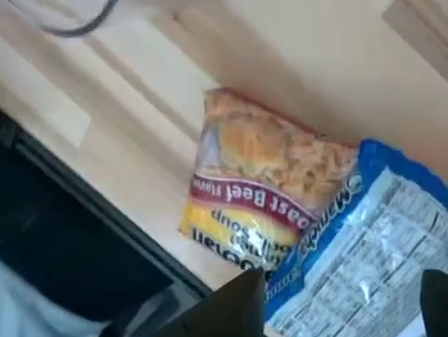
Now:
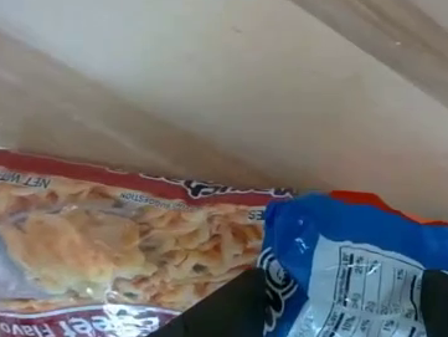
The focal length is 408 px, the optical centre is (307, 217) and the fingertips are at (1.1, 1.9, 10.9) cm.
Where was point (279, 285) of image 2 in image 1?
[352, 187]
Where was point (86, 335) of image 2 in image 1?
[236, 199]
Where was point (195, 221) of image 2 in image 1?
[316, 147]
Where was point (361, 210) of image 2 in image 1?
[414, 165]
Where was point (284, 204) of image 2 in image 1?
[369, 141]
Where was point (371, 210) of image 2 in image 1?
[421, 169]
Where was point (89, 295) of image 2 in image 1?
[248, 173]
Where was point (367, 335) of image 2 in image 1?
[395, 228]
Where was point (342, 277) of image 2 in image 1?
[391, 190]
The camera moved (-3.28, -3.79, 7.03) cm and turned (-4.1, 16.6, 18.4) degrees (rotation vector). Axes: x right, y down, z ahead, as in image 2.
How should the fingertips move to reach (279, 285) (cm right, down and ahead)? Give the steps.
In image 1: (352, 187)
Lens distortion: small
Corrected for the turn = (352, 187) rotated by (4.1, -16.6, -18.4) degrees = (218, 163)
Disparity in y = 163 - 285 = -122 px
Pixels from centre = 163 - 217 = -54 px
Depth = (focal length · move down - pixels from centre · move ahead) / disparity = (408 · (-3.79) - (-54) · 7.03) / (-122) = (-1546.32 - (-379.62)) / (-122) = -1166.7 / (-122) = 9.6 cm
Right of the camera = (x - centre x) · depth / focal length = (279 - 307) · 9.6 / 408 = -0.7 cm
Down from the camera = (y - centre y) · depth / focal length = (285 - 217) · 9.6 / 408 = 1.6 cm
Offset = (right, down, depth) - fingertips = (-0.7, 1.6, 9.6) - (1.1, 1.9, 10.9) = (-1.8, -0.3, -1.3) cm
Between the fingers? yes
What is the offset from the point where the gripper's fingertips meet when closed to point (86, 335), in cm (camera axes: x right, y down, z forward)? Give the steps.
In image 1: (236, 199)
Lens distortion: small
Corrected for the turn = (236, 199) rotated by (4.1, -16.6, -18.4) degrees = (98, 213)
Disparity in y = 213 - 335 = -122 px
Pixels from centre = 213 - 217 = -4 px
Depth = (focal length · move down - pixels from centre · move ahead) / disparity = (408 · (-3.79) - (-4) · 7.03) / (-122) = (-1546.32 - (-28.12)) / (-122) = -1518.2 / (-122) = 12.4 cm
Right of the camera = (x - centre x) · depth / focal length = (86 - 307) · 12.4 / 408 = -6.7 cm
Down from the camera = (y - centre y) · depth / focal length = (335 - 217) · 12.4 / 408 = 3.6 cm
Offset = (right, down, depth) - fingertips = (-6.7, 3.6, 12.4) - (1.1, 1.9, 10.9) = (-7.8, 1.7, 1.5) cm
Between the fingers? no
